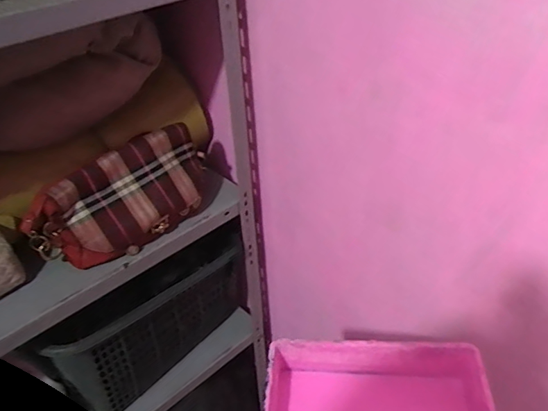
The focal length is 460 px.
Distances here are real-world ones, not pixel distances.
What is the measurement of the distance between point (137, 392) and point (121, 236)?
1.507 ft

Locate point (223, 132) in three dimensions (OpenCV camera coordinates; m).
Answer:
(-0.119, -0.171, 1.095)

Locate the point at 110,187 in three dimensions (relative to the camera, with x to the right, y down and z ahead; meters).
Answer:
(-0.292, -0.033, 0.827)

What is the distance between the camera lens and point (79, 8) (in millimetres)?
603

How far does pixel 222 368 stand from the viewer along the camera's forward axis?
1210 millimetres

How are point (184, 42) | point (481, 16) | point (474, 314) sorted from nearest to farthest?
point (481, 16), point (474, 314), point (184, 42)

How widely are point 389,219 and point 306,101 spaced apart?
0.834 ft

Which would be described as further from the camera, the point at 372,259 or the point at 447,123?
the point at 372,259

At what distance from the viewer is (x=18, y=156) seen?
0.826 m

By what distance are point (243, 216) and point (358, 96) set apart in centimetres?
40.5

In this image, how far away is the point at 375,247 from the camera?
877 millimetres

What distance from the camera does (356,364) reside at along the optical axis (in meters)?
0.662

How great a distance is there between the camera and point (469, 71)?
56.1cm

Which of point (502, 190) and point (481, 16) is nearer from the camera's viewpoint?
point (481, 16)

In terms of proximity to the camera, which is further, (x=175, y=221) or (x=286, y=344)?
(x=175, y=221)

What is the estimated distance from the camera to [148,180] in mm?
860

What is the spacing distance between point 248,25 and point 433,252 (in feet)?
1.665

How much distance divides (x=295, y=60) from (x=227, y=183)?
0.347 meters

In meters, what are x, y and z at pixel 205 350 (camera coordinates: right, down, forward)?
(-0.179, 0.380, 1.211)

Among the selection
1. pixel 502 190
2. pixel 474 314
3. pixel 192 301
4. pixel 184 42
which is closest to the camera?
pixel 502 190

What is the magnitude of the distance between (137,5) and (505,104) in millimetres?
511

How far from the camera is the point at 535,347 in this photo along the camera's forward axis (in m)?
0.694

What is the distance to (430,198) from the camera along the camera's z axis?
0.722 meters
